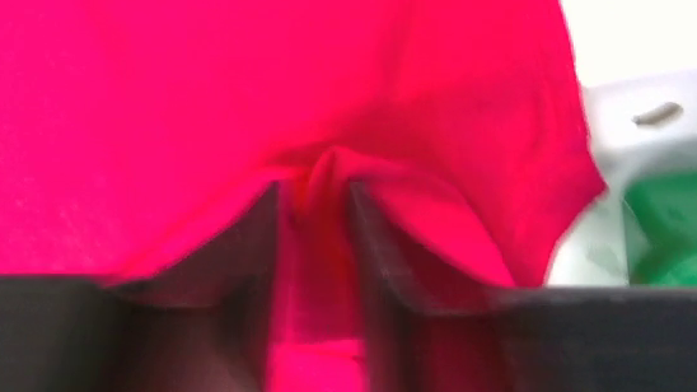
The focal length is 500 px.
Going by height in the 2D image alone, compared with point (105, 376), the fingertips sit higher.
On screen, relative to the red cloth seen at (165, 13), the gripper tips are lower.
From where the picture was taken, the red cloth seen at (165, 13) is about 17.9 cm away.
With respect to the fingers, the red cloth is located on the left.
